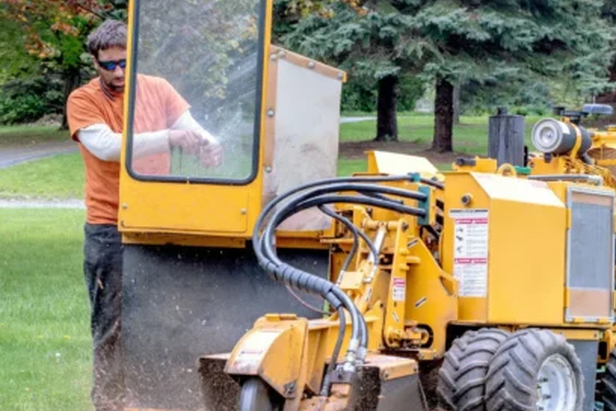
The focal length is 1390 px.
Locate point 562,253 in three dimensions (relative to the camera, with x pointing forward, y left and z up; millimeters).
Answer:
(7420, -1363, -255)

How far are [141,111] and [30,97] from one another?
51.5 m

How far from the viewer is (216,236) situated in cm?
670

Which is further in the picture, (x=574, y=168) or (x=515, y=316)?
(x=574, y=168)

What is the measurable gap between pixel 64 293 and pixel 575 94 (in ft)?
68.2

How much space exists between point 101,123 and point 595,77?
26642 millimetres

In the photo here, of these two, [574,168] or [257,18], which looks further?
[574,168]

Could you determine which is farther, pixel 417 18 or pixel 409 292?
pixel 417 18

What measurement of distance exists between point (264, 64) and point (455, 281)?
4.69ft

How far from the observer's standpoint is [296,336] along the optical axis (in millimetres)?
5895

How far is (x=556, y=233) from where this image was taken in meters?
7.38

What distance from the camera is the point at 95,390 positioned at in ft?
24.2

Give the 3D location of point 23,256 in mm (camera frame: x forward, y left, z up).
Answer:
(18255, 3740, -665)

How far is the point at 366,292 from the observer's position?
658 cm

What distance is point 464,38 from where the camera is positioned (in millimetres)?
32662

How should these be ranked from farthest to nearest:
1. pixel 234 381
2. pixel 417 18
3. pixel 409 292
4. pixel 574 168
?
pixel 417 18, pixel 574 168, pixel 409 292, pixel 234 381

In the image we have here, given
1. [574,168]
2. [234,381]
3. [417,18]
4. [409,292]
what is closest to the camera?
[234,381]

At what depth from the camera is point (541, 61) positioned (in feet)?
108

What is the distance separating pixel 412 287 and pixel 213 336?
1025 millimetres

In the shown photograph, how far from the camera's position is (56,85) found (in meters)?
56.9

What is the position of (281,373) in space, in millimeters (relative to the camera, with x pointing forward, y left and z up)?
(5784, 110, -703)

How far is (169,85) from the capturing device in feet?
22.5

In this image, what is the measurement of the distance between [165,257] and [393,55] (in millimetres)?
25641
